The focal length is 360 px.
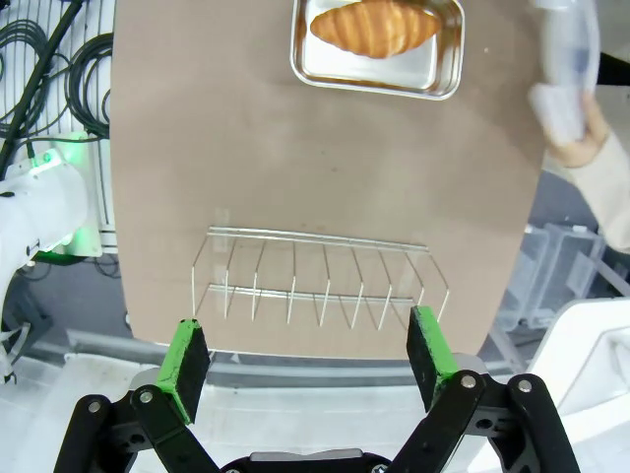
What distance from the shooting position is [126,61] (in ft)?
1.19

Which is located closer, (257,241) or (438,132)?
(438,132)

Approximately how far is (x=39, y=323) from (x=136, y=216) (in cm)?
171.4

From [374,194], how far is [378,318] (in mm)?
195

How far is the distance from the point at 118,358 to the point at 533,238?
2.15 m

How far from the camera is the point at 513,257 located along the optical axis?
1.654 ft

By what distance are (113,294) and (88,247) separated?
1.07 metres

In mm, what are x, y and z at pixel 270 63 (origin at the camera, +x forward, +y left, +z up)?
(380, 53, 209)

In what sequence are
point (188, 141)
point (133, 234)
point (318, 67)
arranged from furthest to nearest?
point (133, 234), point (188, 141), point (318, 67)

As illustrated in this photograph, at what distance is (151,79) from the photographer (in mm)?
375

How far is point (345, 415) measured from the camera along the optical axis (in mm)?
1613

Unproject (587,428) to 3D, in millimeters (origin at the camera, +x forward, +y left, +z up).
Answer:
(806, -884, -602)

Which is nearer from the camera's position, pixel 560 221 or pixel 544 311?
pixel 560 221

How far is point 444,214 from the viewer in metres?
0.47

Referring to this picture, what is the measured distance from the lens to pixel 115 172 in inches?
16.50

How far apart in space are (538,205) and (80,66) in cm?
171.8

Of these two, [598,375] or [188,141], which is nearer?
[188,141]

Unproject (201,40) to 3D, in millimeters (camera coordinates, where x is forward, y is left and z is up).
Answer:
(362, 135, 239)

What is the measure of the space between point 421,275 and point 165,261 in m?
0.37

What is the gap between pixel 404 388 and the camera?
1794 mm

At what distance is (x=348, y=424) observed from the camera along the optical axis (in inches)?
61.35

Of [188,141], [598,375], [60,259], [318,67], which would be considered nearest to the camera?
[318,67]

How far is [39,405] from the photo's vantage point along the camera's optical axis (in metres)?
1.32
